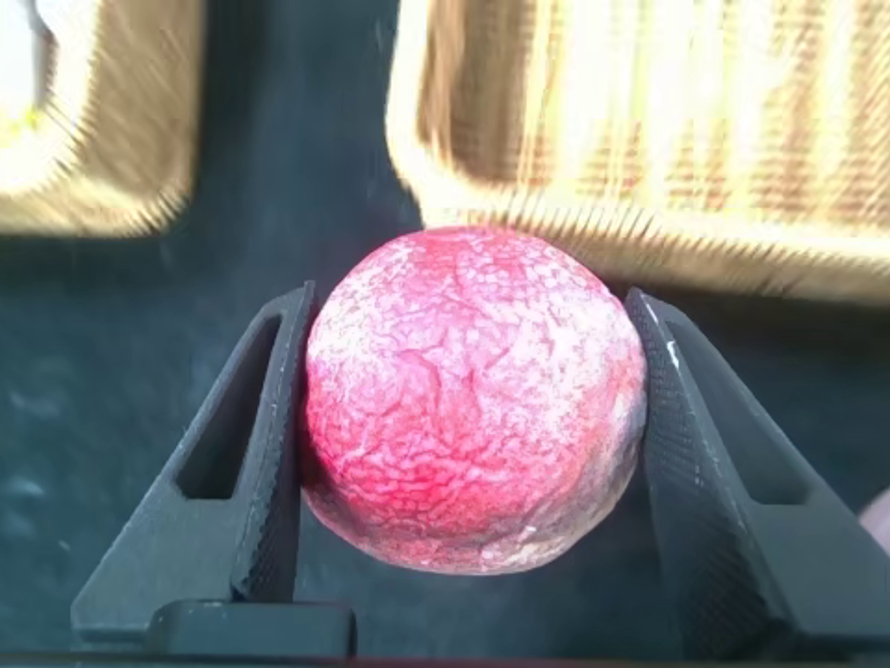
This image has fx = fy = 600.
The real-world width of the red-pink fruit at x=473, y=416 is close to 6.0 centimeters.
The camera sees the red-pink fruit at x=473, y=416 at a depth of 9.3 centimeters.
